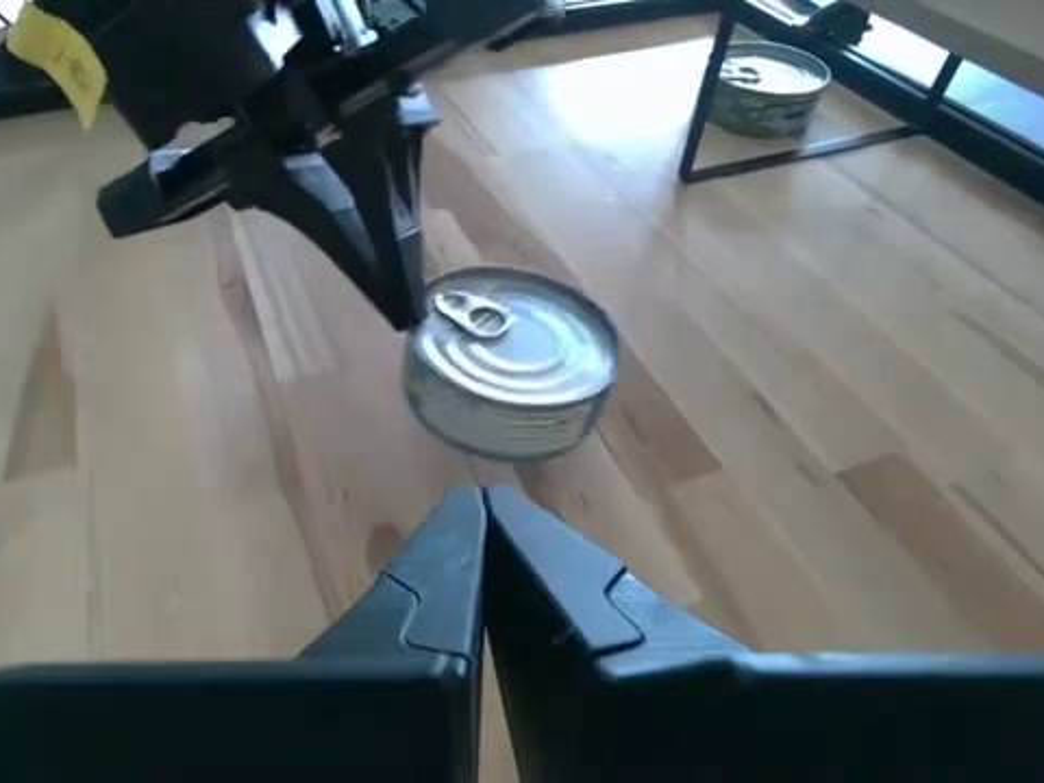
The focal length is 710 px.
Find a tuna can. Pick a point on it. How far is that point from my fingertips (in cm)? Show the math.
Where the fingertips would meet: pixel (490, 513), depth ≈ 10.9 cm
Tuna can: pixel (512, 340), depth ≈ 27.2 cm
Ahead = object depth − fingertip depth = 27.2 − 10.9 = 16.3 cm
Right of the fingertips ≈ 2.4 cm
Down from the fingertips ≈ -3.9 cm
Distance = √(ahead² + right² + down²) = √(16.3² + 2.4² + (-3.9)²) = 16.9 cm
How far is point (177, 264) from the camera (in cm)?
40.8
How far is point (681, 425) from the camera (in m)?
0.329
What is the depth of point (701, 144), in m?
0.500
